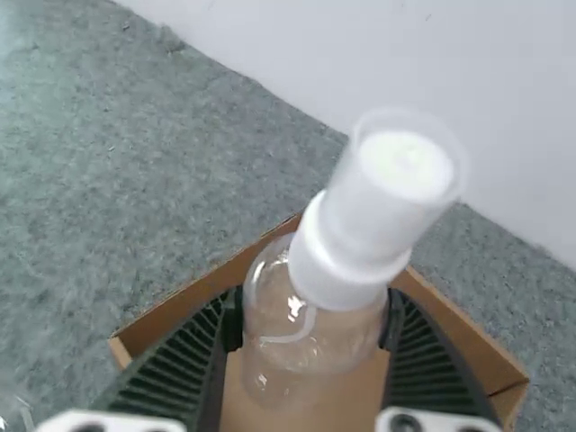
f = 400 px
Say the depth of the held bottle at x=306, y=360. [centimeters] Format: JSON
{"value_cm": 11.3}
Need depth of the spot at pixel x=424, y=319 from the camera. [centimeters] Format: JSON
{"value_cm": 11.0}
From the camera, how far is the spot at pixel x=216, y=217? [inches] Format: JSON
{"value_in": 12.2}
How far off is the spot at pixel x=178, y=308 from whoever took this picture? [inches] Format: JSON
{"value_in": 8.7}
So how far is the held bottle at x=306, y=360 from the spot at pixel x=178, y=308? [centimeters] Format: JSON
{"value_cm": 12.7}
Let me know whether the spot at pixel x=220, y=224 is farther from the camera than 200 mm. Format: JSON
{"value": true}
